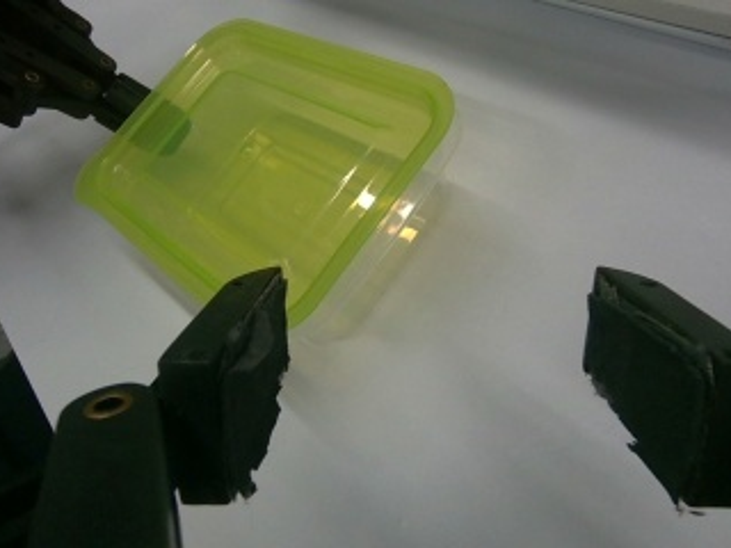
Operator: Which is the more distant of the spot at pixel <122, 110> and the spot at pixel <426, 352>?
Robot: spot at pixel <122, 110>
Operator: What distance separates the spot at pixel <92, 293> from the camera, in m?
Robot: 0.272
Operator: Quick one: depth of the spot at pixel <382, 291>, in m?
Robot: 0.205
